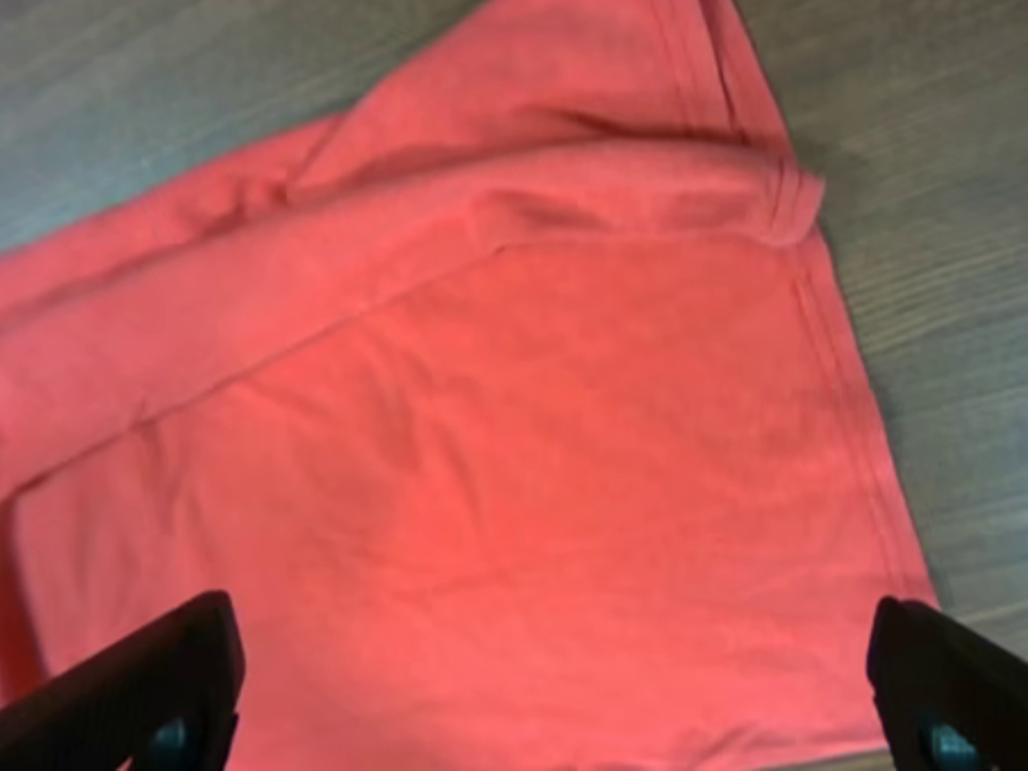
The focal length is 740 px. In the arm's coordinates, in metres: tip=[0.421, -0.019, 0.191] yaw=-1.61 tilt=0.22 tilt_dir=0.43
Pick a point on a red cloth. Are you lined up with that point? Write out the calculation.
Red cloth: pixel (424, 383)
Where the gripper would land: (626, 330)
Error right in the image ≈ -0.083 m
Error up in the image ≈ -0.024 m
Image right, in the arm's axes = (cos(yaw), sin(yaw)) = (cos(-1.61), sin(-1.61)) = (-0.039, -0.999)
Image up, in the arm's axes = (-sin(yaw), cos(yaw)) = (0.999, -0.039)
Move = error right · image right + error up · image up = -0.083 · (-0.039, -0.999) + (-0.024) · (0.999, -0.039) = (-0.021, 0.084) m
New position = tip + move = (0.421, -0.019) + (-0.021, 0.084) = (0.400, 0.065) m
Distance to move = √((-0.021)² + 0.084²) = 0.087 m
Lined up (within 0.02 m)? 0.087 ≥ 0.02, so no
